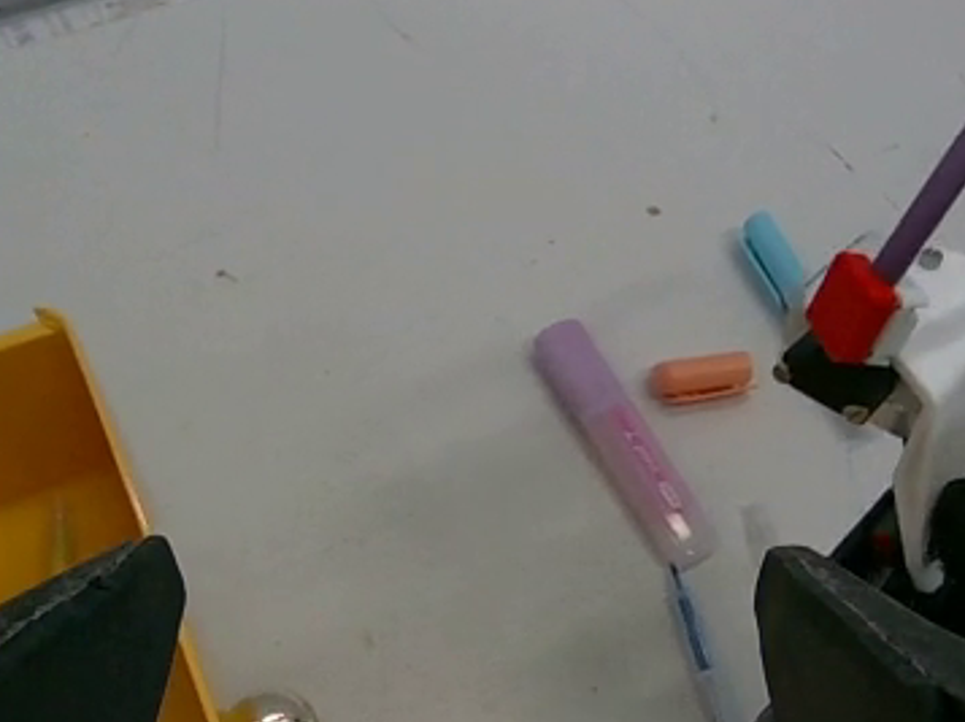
can u tell if the orange cap is left or right of gripper
[A] right [B] left
Answer: [A] right
Is the orange cap still farther away than 290 mm along the line the tool tip is pointing?
[A] Yes [B] No
Answer: [B] No
How much do the fingers need to go left or right to get in line with the pink marker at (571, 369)?
[A] right by 34 mm [B] left by 34 mm
Answer: [A] right by 34 mm
